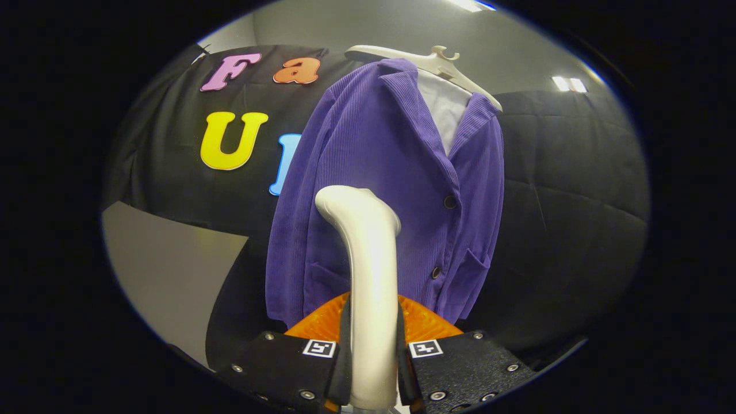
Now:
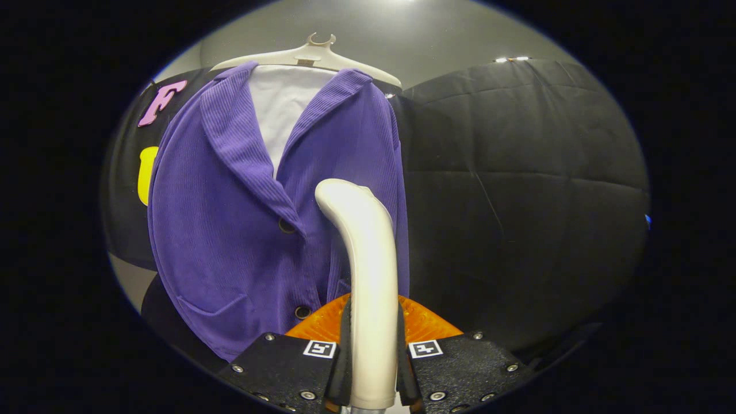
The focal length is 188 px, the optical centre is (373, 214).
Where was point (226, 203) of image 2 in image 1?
[411, 180]
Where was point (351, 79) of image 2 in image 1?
[486, 105]
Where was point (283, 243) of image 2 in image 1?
[444, 216]
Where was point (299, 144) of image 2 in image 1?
[462, 149]
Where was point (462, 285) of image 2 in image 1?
[505, 279]
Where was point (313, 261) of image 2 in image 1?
[457, 233]
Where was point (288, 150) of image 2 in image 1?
[456, 153]
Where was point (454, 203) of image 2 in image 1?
[513, 208]
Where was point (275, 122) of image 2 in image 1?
[440, 125]
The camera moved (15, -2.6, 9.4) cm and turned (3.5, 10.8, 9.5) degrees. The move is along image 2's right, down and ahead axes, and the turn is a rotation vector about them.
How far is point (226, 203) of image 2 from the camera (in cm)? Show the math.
Same point in image 1: (411, 180)
Lens distortion: too large to triangulate
Estimated depth: about 15.4 cm
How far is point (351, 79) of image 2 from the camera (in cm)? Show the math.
Same point in image 1: (486, 105)
Lens distortion: too large to triangulate
Estimated depth: about 19.9 cm
